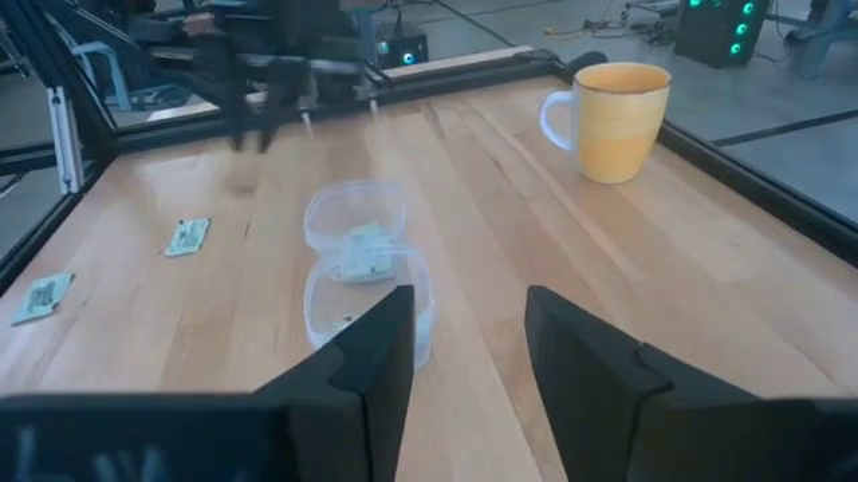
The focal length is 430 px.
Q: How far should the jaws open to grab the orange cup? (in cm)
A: 10.2 cm.
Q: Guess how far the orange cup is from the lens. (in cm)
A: 40.8 cm.
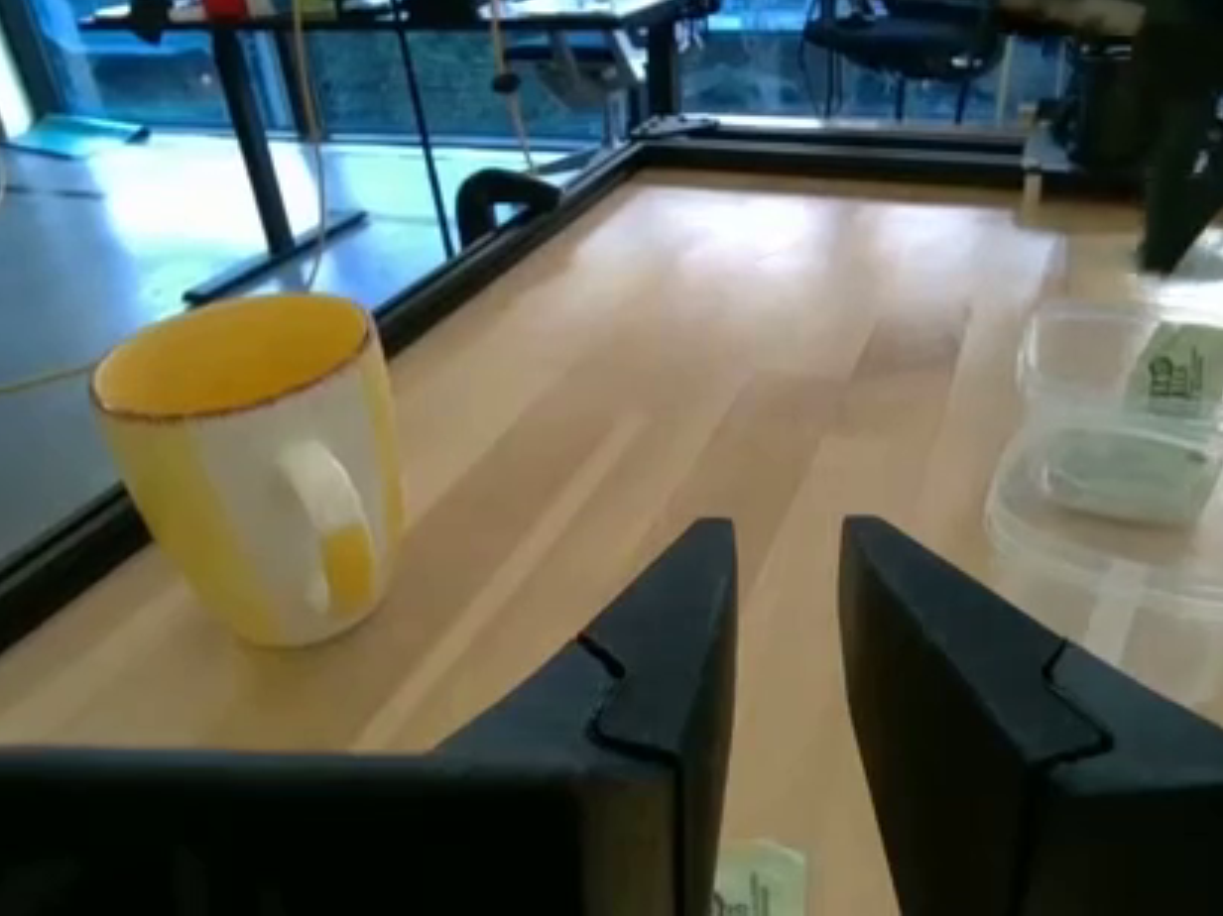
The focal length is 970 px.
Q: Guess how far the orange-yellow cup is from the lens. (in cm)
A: 27.7 cm.
